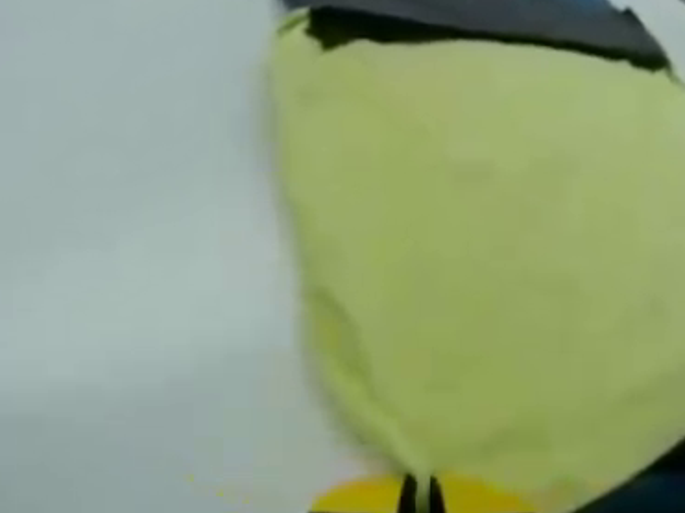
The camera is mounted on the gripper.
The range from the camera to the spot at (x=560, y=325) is 0.132 meters.
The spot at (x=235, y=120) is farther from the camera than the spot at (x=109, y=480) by 0.065 meters.
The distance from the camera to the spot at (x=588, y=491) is 0.101 meters.
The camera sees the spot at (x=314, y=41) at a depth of 0.186 meters.
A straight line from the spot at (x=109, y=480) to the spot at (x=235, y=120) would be 0.157 meters long.
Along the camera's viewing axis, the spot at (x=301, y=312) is 0.133 meters out.
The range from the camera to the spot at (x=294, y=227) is 0.146 meters.
